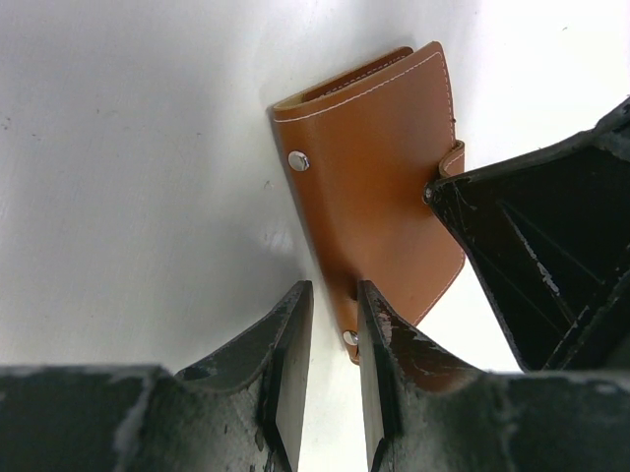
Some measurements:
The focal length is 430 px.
Estimate depth: pixel (238, 188). (Unit: centimetres)

12.6cm

Find the distance between pixel (186, 312) and pixel (505, 245). (Unit: centimetres)

9.5cm

What is the true 3D distance from pixel (300, 24) to pixel (538, 154)? (Unit: centimetres)

7.9cm

How distant is pixel (238, 188) from pixel (377, 433)? (Unit: centimetres)

7.6cm

I want to know how far pixel (505, 245) is from the camera. (Unit: centimetres)

12.3cm

camera to pixel (377, 433) distance pls
(Unit: centimetres)

9.1cm

